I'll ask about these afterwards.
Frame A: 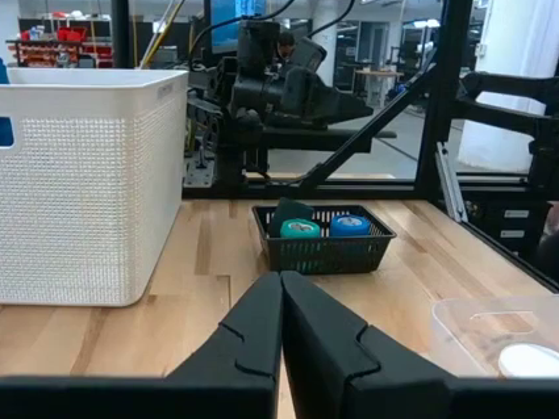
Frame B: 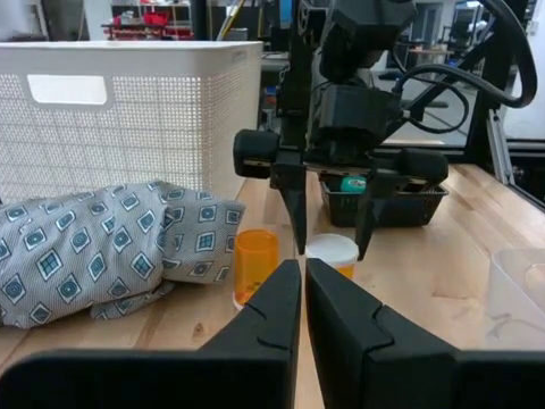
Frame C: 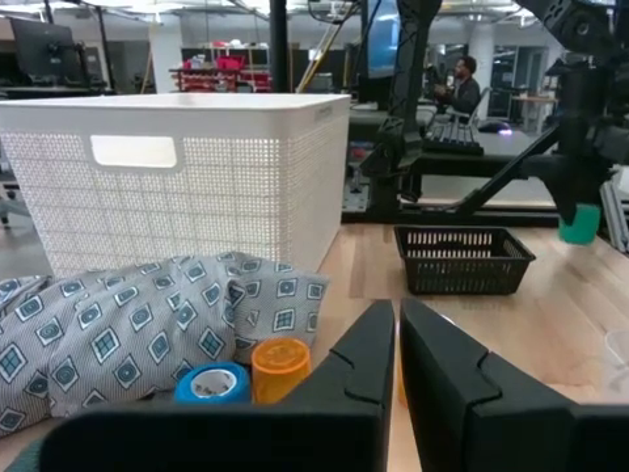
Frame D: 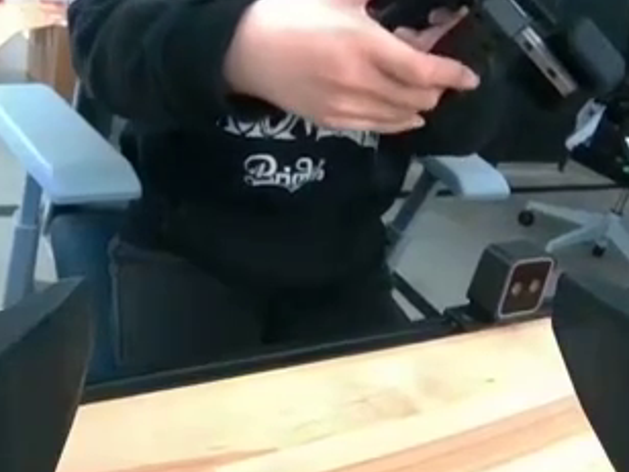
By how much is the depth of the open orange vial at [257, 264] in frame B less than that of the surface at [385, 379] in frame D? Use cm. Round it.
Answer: 11cm
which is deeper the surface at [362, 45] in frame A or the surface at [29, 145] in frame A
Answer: The surface at [362, 45] in frame A
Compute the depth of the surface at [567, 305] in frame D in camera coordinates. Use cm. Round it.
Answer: 11cm
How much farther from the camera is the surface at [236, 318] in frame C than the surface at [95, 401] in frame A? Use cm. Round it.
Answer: 32cm
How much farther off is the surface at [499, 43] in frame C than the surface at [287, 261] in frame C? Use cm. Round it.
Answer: 341cm
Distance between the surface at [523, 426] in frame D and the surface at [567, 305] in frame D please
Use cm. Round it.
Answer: 33cm
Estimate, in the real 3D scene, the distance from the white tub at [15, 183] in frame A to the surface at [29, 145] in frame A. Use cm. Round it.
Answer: 4cm
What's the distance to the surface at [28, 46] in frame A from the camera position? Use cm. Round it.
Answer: 419cm
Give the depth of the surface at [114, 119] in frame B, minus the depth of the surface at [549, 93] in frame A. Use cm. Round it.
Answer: -47cm
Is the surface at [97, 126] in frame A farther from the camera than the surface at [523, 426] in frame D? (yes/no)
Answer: No
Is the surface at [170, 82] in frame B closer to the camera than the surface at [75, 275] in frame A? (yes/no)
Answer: Yes
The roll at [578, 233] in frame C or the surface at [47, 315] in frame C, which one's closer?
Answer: The surface at [47, 315] in frame C
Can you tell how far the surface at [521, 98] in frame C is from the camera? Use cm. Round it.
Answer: 397cm
